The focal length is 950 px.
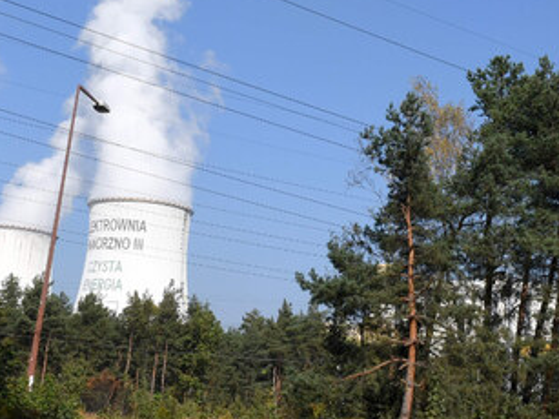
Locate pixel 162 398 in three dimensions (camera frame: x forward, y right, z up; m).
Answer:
(12.68, -1.55, -2.50)

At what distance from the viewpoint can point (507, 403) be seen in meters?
31.6

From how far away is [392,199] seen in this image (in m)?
28.5

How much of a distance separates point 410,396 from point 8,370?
64.9 ft

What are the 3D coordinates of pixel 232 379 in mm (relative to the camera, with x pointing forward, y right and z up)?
(79264, -3937, -14132)

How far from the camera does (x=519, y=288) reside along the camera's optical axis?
37.0 m

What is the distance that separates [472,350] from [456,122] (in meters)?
15.1

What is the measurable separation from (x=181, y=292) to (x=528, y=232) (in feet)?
83.5

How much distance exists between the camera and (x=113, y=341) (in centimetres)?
7010

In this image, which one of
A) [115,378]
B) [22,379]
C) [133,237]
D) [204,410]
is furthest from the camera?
[115,378]

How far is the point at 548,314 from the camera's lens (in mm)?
35397

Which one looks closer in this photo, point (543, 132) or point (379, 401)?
point (379, 401)

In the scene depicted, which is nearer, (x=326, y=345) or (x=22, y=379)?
(x=22, y=379)

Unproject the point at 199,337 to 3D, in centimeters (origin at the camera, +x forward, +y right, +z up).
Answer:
(7931, -667, -1067)

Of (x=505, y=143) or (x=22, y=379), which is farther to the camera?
(x=505, y=143)

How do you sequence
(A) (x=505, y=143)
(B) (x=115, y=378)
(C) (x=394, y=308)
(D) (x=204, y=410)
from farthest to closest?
(B) (x=115, y=378) > (A) (x=505, y=143) > (C) (x=394, y=308) > (D) (x=204, y=410)

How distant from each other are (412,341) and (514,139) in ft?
38.0

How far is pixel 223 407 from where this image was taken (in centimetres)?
1490

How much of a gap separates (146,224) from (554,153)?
22670 millimetres

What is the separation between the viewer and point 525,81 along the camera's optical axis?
37.7 meters

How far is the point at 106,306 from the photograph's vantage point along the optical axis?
6626 centimetres

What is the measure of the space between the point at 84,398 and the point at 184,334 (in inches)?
449

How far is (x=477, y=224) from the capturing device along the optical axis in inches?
1364
